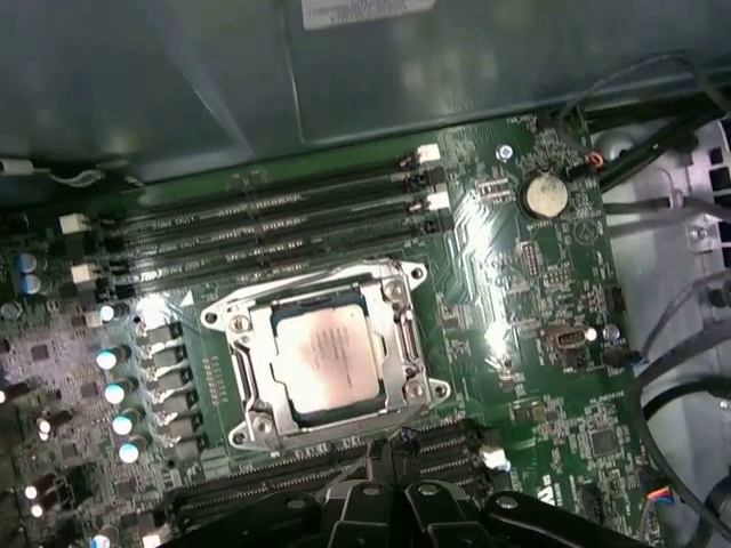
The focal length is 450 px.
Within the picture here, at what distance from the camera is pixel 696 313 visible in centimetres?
23.7

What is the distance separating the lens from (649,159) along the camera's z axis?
22.6cm

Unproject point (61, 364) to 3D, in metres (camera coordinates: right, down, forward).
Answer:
(-0.134, 0.037, 0.198)

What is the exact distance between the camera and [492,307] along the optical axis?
215mm

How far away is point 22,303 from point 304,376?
0.128m

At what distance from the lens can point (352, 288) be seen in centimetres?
20.3

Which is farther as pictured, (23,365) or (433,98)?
(23,365)

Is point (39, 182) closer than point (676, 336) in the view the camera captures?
Yes

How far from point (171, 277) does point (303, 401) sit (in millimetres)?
80

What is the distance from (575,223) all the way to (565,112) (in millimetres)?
52

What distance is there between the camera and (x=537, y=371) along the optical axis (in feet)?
0.714

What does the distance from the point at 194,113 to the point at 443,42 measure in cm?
7.8

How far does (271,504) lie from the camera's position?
9.5 cm

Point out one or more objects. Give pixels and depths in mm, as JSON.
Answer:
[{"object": "motherboard", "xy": [514, 344], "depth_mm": 216}]

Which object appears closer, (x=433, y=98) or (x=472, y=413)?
(x=433, y=98)

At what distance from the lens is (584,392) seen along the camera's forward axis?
220mm

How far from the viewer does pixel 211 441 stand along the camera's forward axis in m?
0.205

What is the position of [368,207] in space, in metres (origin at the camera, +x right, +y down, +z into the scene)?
(0.002, -0.033, 0.205)
